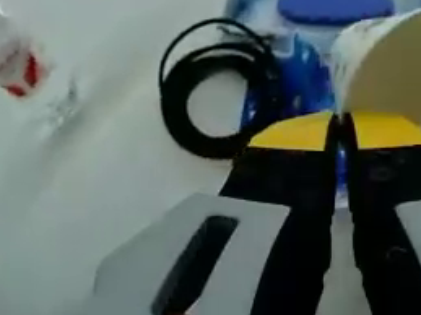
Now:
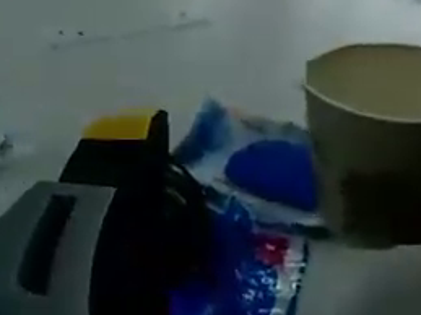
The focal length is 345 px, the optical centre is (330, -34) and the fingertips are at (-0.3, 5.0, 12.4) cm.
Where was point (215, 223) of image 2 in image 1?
[285, 69]
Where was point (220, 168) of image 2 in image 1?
[272, 11]
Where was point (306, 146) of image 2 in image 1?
out of view
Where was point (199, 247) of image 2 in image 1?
[277, 100]
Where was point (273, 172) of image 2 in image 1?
out of view
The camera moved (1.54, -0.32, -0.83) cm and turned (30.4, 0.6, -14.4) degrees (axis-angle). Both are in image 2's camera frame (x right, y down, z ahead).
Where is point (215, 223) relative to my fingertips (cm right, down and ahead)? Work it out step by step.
Same point in image 1: (285, 69)
Lens distortion: too large to triangulate
Depth by eye ~ 19.7 cm
Right of the camera ~ -8.7 cm
Down from the camera ~ 19.4 cm
Offset = (right, down, depth) - fingertips = (-8.7, 19.4, 19.7) - (-0.3, 5.0, 12.4) = (-8.4, 14.4, 7.3) cm
Would the fingertips close on that exact spot? no
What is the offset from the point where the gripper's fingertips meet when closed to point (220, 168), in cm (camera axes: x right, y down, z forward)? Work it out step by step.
Same point in image 1: (272, 11)
Lens distortion: too large to triangulate
Depth by eye ~ 26.9 cm
Right of the camera ~ -10.3 cm
Down from the camera ~ 18.7 cm
Offset = (right, down, depth) - fingertips = (-10.3, 18.7, 26.9) - (-0.3, 5.0, 12.4) = (-10.0, 13.7, 14.5) cm
Would the fingertips close on that exact spot? no
